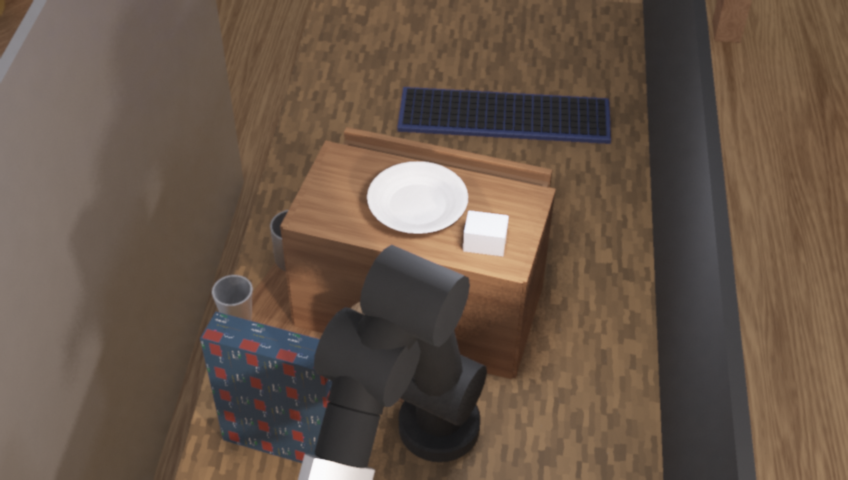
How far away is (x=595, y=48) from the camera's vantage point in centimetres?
250.9

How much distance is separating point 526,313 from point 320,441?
1.559ft

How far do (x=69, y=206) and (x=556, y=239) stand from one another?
2.870 feet

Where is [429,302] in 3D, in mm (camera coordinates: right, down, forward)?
(7, 78, 1419)

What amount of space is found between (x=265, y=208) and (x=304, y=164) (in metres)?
0.139

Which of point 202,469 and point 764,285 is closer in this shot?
point 202,469

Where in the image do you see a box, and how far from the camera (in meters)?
(485, 233), 1.725 meters

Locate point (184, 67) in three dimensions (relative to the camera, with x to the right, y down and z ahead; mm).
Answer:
(-538, -387, 2542)

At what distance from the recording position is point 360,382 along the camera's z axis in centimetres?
148.5

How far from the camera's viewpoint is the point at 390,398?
150.5 centimetres

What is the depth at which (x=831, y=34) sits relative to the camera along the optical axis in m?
3.701

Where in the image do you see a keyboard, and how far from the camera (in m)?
(505,115), 2.329 m

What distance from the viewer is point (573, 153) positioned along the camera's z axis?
2.278m

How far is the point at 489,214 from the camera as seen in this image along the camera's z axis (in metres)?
1.752

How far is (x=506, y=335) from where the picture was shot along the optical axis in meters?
1.819

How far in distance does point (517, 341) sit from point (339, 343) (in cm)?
42.8

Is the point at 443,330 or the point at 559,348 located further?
the point at 559,348

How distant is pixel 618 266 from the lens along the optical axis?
207.4 centimetres
